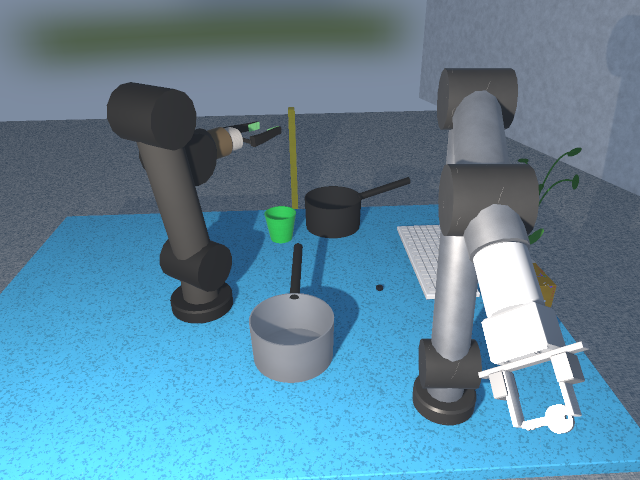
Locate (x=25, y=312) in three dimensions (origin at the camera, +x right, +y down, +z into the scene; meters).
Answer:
(-0.694, 0.171, 1.198)

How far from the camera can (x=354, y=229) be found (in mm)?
1513

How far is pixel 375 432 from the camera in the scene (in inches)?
34.82

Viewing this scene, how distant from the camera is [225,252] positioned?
1.14 metres

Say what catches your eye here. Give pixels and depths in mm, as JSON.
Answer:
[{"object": "pot", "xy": [292, 328], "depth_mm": 1128}, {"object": "key", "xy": [552, 420], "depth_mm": 469}]

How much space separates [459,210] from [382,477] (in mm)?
490

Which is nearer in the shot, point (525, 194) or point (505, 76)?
point (525, 194)

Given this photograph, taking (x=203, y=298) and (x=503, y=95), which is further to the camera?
(x=203, y=298)

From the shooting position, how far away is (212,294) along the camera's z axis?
3.826 feet

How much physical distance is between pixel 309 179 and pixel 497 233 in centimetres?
347.1

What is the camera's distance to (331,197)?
160.9cm

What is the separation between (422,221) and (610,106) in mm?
2945

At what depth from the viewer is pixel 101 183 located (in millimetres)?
3948

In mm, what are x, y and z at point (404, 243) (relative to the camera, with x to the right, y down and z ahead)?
(239, 10, 1439)

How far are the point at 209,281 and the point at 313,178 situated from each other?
2.93 meters

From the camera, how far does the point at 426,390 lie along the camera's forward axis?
0.92m

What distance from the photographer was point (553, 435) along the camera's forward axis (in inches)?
34.43

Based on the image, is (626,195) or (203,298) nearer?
(203,298)
